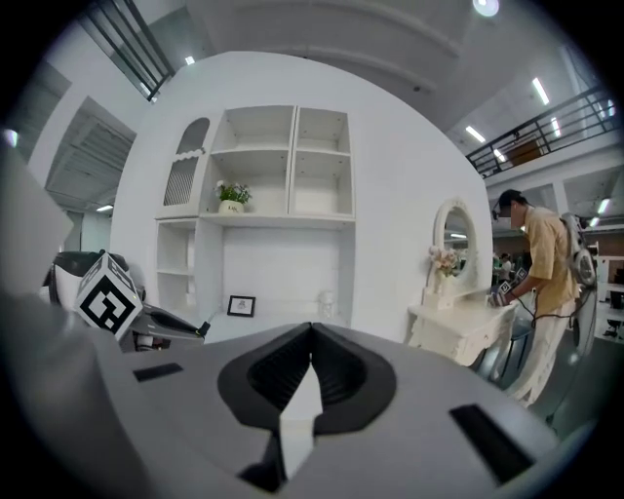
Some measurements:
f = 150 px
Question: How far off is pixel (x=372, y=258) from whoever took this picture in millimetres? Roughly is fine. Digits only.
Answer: 861

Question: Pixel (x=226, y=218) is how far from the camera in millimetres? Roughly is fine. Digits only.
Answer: 595

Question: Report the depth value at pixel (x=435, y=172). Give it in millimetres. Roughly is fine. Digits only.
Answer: 942

